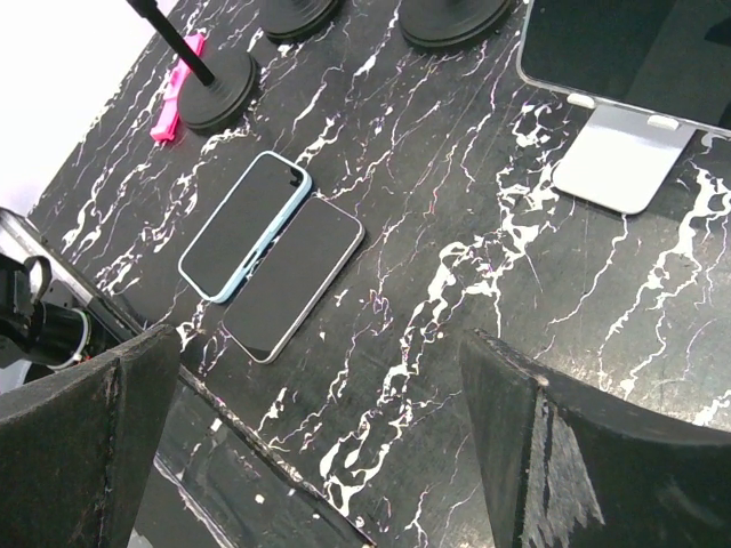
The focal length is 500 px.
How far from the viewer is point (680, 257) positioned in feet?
1.06

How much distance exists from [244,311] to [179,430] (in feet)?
0.40

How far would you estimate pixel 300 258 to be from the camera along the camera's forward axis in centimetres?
43.2

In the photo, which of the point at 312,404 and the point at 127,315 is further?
the point at 127,315

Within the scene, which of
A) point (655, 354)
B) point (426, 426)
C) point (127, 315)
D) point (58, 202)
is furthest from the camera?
point (58, 202)

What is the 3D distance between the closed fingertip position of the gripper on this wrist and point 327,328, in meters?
0.26

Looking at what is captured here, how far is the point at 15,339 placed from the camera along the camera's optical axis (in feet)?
1.38

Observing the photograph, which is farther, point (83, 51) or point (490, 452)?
point (83, 51)

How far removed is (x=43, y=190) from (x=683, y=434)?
2.603 ft

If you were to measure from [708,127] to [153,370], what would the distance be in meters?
0.32

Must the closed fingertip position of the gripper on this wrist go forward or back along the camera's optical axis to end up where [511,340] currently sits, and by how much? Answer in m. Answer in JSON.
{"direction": "forward", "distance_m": 0.197}

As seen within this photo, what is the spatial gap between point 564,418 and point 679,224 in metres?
0.31

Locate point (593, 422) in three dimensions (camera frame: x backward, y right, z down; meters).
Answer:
(-0.078, 0.035, 0.023)

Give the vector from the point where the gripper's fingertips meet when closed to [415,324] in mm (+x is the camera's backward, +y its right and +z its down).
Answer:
(-229, 52, 19)

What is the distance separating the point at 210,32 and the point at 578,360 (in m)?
0.59

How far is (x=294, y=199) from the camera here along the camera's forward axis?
45.5 cm

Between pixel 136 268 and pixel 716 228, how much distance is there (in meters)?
0.52

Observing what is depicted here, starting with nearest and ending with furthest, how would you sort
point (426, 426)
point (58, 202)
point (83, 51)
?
point (426, 426) → point (58, 202) → point (83, 51)

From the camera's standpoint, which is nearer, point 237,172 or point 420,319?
point 420,319

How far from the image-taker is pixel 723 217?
0.32 metres

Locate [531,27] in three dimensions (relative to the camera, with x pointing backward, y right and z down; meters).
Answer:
(-0.324, 0.107, -0.159)

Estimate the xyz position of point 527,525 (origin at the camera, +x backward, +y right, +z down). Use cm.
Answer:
(-9.9, 3.2, 5.0)

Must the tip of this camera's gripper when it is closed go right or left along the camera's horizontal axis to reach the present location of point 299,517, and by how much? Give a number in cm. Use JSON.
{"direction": "left", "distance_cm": 3.4}

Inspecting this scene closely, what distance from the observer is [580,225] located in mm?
356

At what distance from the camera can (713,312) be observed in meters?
0.30

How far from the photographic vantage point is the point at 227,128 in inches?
21.65

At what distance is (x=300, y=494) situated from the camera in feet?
1.20
